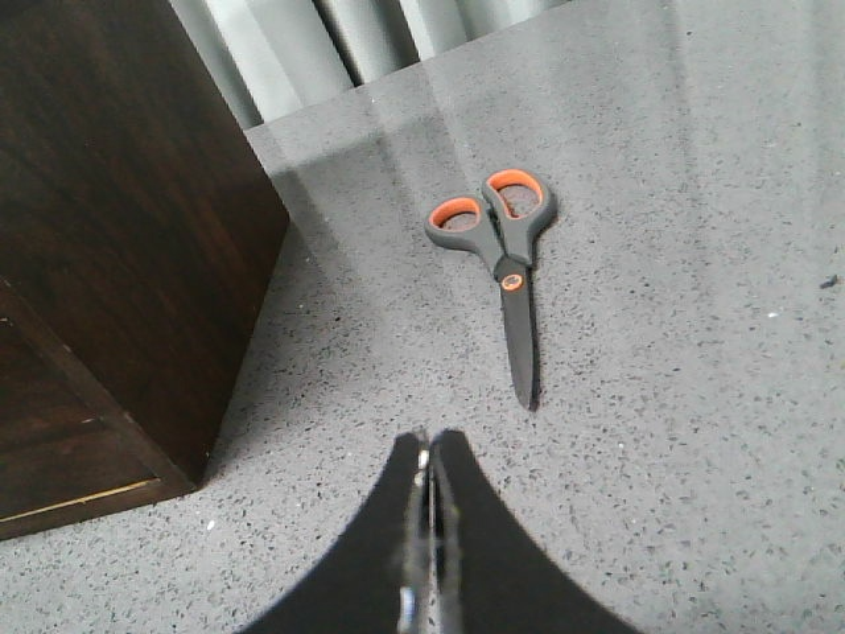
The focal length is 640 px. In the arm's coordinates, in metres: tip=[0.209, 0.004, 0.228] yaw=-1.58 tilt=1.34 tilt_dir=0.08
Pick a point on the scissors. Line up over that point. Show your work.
Scissors: pixel (499, 234)
Spot straight below the gripper: below the picture
Offset right in the picture ≈ 0.009 m
Offset up in the picture ≈ 0.258 m
Picture right, in the arm's axes = (cos(yaw), sin(yaw)) = (cos(-1.58), sin(-1.58)) = (-0.009, -1.000)
Picture up, in the arm's axes = (-sin(yaw), cos(yaw)) = (1.000, -0.009)
Move = offset right · picture right + offset up · picture up = 0.009 · (-0.009, -1.000) + 0.258 · (1.000, -0.009) = (0.258, -0.011) m
Target = tip + move = (0.209, 0.004) + (0.258, -0.011) = (0.467, -0.007) m
Length of the move = √(0.258² + (-0.011)²) = 0.258 m
Lined up before moving (within 0.02 m)? 0.258 ≥ 0.02, so no
